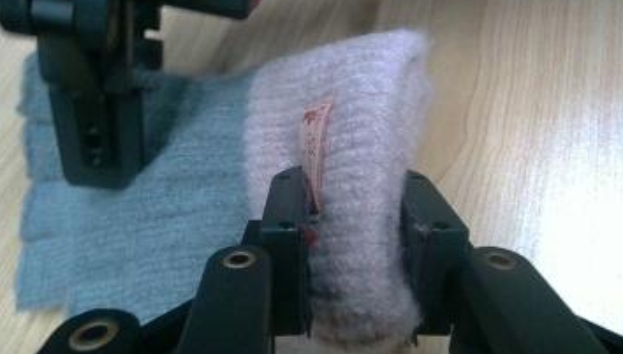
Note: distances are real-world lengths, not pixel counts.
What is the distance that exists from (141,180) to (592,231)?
14.0cm

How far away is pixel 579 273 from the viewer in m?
0.100

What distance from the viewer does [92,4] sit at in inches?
3.10

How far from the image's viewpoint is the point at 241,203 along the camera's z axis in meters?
0.121

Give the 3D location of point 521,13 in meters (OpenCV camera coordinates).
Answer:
(0.078, -0.061, 0.142)

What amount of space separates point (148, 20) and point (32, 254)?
0.316 feet

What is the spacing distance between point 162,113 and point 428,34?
10.7 cm

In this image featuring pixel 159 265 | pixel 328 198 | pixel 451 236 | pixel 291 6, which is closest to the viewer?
pixel 451 236

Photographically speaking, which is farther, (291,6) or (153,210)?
(291,6)

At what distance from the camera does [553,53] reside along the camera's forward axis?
0.131m

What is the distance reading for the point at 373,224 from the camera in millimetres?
87

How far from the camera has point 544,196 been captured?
11.1 centimetres

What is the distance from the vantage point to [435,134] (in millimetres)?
130

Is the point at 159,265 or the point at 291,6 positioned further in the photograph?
the point at 291,6

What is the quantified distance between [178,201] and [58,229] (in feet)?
0.161

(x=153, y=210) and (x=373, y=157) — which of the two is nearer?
(x=373, y=157)

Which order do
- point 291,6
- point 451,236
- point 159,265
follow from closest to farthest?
point 451,236
point 159,265
point 291,6

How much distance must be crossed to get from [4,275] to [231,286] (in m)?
0.153

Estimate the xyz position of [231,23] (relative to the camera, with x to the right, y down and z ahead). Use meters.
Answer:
(-0.039, -0.075, 0.189)

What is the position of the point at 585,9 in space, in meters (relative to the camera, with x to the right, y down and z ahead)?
(0.096, -0.059, 0.135)

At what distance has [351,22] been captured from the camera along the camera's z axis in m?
0.166

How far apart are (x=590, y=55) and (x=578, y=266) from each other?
0.073 meters

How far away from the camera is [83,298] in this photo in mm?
123
